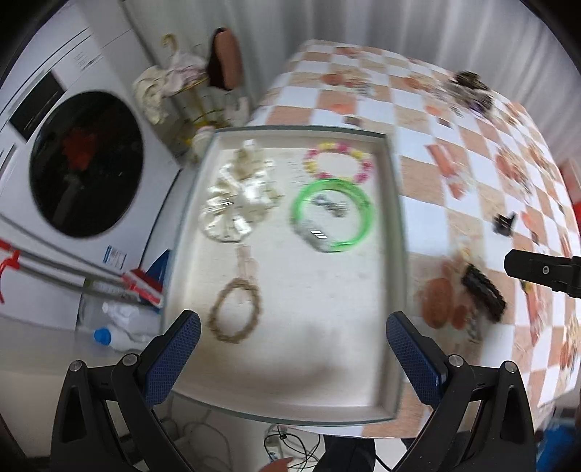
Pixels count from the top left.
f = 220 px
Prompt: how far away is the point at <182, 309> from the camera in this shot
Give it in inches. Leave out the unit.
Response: 8.0

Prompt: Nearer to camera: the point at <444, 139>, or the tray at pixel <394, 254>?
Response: tray at pixel <394, 254>

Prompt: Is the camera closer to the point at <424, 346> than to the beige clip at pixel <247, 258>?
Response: Yes.

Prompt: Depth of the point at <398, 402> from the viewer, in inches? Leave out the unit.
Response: 5.4

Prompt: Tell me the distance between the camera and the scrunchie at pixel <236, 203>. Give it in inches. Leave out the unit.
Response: 7.9

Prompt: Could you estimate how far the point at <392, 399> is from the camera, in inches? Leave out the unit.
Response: 5.8

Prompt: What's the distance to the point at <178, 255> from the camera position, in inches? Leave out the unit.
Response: 7.7

